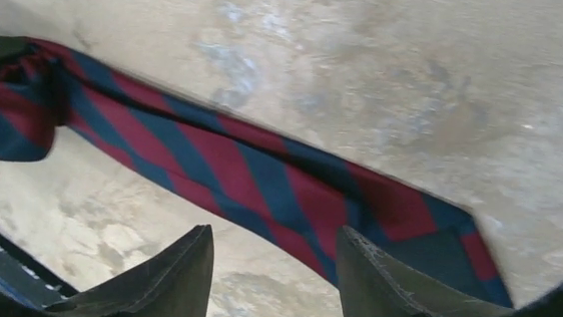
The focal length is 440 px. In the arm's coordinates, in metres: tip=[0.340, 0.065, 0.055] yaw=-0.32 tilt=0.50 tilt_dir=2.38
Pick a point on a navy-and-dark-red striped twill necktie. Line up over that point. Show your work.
Navy-and-dark-red striped twill necktie: at (277, 186)
Going straight down, the gripper lands at: (320, 156)
Error right in the image ≈ -0.017 m
Error up in the image ≈ -0.018 m
Image right, in the arm's axes = (cos(yaw), sin(yaw)) = (cos(-0.32), sin(-0.32)) = (0.949, -0.315)
Image up, in the arm's axes = (-sin(yaw), cos(yaw)) = (0.315, 0.949)
Move = error right × image right + error up × image up = -0.017 × (0.949, -0.315) + (-0.018) × (0.315, 0.949) = (-0.022, -0.012) m
Goal = tip + move = (0.340, 0.065) + (-0.022, -0.012) = (0.318, 0.053) m
Distance to move = √((-0.022)² + (-0.012)²) = 0.025 m
Lined up before moving (within 0.02 m)? 0.025 ≥ 0.02, so no
